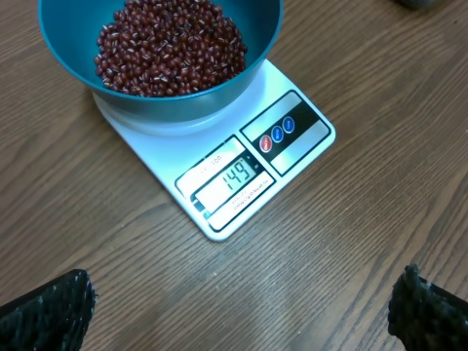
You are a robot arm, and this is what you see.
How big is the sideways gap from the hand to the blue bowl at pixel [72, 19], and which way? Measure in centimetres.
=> left by 13.5 centimetres
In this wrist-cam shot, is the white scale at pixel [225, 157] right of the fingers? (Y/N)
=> N
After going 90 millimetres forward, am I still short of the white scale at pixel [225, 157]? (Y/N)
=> Y
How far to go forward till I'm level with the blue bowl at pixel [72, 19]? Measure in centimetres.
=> approx. 19.8 centimetres
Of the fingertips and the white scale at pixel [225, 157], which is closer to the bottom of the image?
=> the fingertips
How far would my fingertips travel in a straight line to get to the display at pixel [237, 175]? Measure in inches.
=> approx. 7.0 inches
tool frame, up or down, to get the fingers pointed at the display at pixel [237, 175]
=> down
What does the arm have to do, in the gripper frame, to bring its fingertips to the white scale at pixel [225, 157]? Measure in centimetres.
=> left by 1.9 centimetres; down by 3.2 centimetres; forward by 18.0 centimetres
